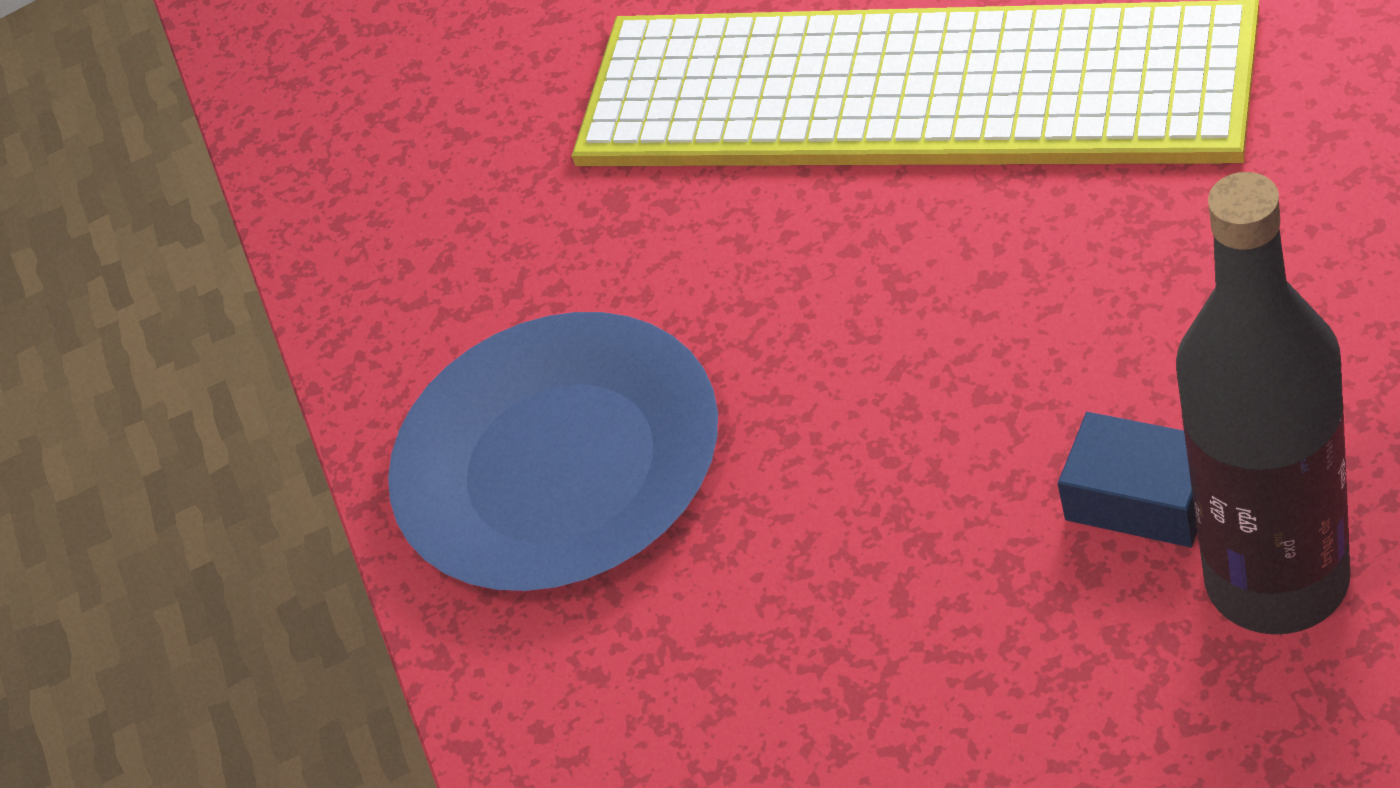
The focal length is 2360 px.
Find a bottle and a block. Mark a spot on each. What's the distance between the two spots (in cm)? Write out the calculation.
Bottle: pixel (1264, 427), depth ≈ 109.0 cm
Block: pixel (1129, 480), depth ≈ 126.5 cm
Gap in the image plane ≈ 4.3 cm
Depth gap = 126.5 - 109.0 = 17.5 cm
Distance = √(gap in the image plane² + depth gap²) = √(4.3² + 17.5²) = 18.0 cm
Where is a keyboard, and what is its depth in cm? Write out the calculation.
Position in the image: (927, 86)
Edge pixels: (593, 89), (1251, 81)
Size in the image = √((1251 - 593)² + (89 - 81)²) = 658 px
True size ≈ 43.1 cm
Depth = focal length · true size / size in the image = 2360 · 43.1 / 658 = 154.6 cm
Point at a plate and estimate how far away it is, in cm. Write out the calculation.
Position in the image: (553, 451)
Edge pixels: (395, 518), (710, 383)
Size in the image = √((710 - 395)² + (518 - 383)²) = 343 px
True size ≈ 20.3 cm
Depth = focal length · true size / size in the image = 2360 · 20.3 / 343 = 139.7 cm
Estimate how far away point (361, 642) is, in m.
2.492
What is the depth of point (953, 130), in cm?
148.5
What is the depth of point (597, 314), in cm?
145.3
